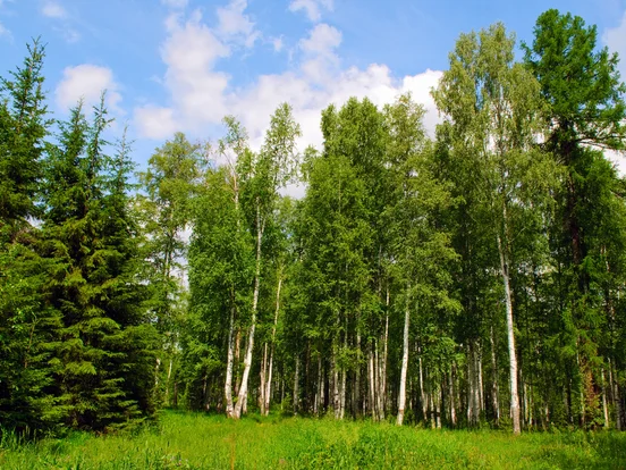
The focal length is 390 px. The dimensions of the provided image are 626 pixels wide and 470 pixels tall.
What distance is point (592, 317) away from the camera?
55.3 feet

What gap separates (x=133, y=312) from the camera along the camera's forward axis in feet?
46.3

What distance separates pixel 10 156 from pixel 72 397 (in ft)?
26.3

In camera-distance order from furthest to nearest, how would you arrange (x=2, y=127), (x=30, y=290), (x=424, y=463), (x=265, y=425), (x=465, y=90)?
(x=465, y=90)
(x=265, y=425)
(x=2, y=127)
(x=30, y=290)
(x=424, y=463)

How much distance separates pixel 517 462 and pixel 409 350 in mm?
18908

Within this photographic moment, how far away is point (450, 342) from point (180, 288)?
1689cm

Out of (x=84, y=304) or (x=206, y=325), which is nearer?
(x=84, y=304)

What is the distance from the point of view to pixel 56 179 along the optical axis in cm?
1384

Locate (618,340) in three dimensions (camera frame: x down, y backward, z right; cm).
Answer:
(531, -1937, 1548)

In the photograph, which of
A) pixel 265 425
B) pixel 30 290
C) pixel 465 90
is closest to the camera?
pixel 30 290

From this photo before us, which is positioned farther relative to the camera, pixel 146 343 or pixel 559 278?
pixel 559 278

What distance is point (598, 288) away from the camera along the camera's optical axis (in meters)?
19.2

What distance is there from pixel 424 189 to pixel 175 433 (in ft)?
49.9

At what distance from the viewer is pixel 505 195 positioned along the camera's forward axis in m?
19.1

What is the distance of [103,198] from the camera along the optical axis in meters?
14.3

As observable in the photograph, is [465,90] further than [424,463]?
Yes

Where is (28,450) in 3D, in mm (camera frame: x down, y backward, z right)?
(4729, -8730, -6242)

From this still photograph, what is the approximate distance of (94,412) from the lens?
12.9 meters

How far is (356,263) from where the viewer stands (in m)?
20.6

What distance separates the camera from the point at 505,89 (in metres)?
19.7

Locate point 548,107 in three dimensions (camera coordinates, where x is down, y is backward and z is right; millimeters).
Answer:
(-6015, -18130, 11110)

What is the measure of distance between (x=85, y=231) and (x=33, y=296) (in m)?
4.06

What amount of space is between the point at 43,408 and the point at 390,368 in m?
29.6
